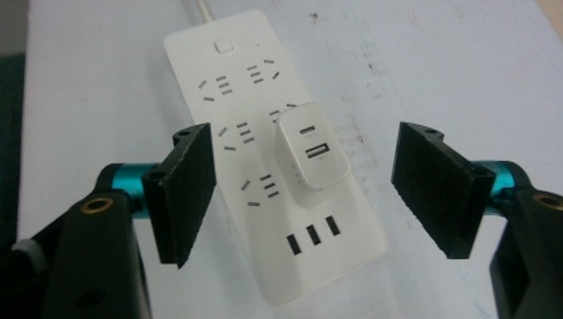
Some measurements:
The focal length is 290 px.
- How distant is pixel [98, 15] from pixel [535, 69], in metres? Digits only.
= 0.416
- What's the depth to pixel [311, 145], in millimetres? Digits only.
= 148
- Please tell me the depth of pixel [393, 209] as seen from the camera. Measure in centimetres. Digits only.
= 22.0
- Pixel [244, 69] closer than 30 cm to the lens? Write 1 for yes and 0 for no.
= 1
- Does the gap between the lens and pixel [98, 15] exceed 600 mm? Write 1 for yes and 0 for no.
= 0
